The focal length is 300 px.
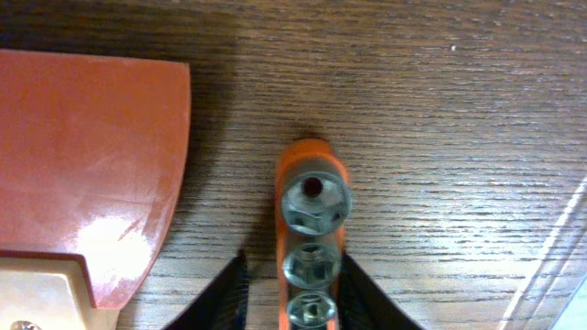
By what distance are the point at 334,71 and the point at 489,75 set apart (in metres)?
0.040

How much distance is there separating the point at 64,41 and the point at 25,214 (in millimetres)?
45

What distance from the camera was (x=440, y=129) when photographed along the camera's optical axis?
3.21 inches

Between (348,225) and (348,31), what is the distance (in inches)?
2.18

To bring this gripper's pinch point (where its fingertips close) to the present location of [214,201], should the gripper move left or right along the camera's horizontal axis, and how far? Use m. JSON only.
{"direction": "left", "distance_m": 0.023}

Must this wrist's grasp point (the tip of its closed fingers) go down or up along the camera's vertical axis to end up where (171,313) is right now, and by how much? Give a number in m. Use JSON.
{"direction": "down", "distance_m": 0.019}

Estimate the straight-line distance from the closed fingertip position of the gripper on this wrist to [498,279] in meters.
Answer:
0.070

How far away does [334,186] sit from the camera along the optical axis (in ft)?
0.230

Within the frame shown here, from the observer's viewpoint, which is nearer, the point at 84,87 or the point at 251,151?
the point at 84,87

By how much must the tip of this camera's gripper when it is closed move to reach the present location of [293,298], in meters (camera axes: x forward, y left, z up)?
(-0.018, -0.001, -0.001)

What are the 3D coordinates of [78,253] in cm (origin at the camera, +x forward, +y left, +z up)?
(8.0, 5.8, -2.4)

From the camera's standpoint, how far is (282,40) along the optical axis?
0.243 ft

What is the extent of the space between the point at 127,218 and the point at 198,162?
0.075 ft

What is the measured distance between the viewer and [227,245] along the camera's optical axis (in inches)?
3.76

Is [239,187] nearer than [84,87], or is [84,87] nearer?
[84,87]

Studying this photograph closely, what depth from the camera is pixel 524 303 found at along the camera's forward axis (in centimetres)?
10.2

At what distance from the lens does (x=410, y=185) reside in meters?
0.087

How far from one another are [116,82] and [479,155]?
9.5 centimetres

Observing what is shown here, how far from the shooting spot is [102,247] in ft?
0.260

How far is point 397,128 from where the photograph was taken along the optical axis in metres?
0.082

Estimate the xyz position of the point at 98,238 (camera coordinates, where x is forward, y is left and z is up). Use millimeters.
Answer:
(78, 52, -19)

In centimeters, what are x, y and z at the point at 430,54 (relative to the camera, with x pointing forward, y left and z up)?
(7.5, -3.5, 2.8)

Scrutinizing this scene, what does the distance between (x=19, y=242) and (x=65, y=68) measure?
0.051m

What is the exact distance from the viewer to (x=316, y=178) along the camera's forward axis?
70 millimetres
